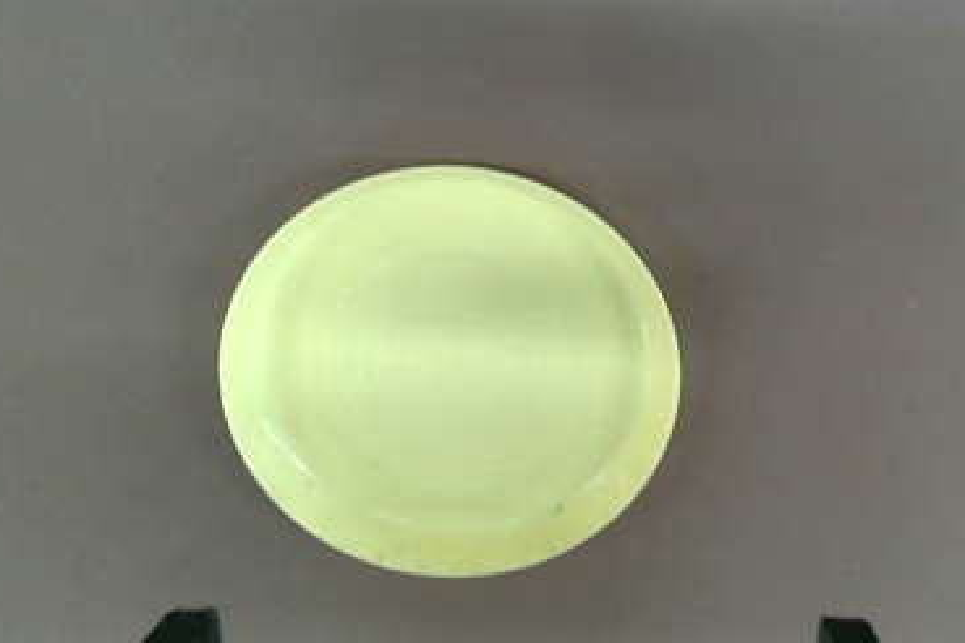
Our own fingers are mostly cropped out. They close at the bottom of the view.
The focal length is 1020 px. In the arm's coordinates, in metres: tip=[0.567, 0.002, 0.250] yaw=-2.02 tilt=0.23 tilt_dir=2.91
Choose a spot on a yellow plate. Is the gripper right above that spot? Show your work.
Yellow plate: pixel (451, 359)
Where the gripper would land: (529, 211)
Gap right in the image ≈ -0.035 m
Gap up in the image ≈ -0.066 m
Image right, in the arm's axes = (cos(yaw), sin(yaw)) = (cos(-2.02), sin(-2.02)) = (-0.434, -0.901)
Image up, in the arm's axes = (-sin(yaw), cos(yaw)) = (0.901, -0.434)
Move = gap right * image right + gap up * image up = -0.035 * (-0.434, -0.901) + (-0.066) * (0.901, -0.434) = (-0.044, 0.060) m
Goal = tip + move = (0.567, 0.002) + (-0.044, 0.060) = (0.523, 0.062) m
Distance to move = sqrt((-0.044)^2 + 0.060^2) = 0.074 m
Lined up (within 0.02 m)? 0.074 >= 0.02, so no
